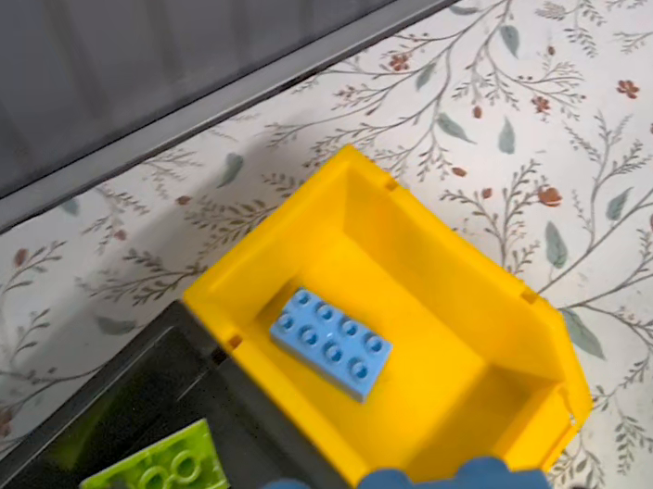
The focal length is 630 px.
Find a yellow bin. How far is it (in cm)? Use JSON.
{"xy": [484, 384], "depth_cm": 36.1}
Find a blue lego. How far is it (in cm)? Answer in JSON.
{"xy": [336, 345], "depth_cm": 34.6}
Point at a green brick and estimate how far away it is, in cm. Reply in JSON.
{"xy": [175, 465], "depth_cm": 31.4}
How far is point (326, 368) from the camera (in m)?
0.343
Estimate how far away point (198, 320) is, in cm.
29.7
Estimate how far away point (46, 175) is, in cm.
45.0
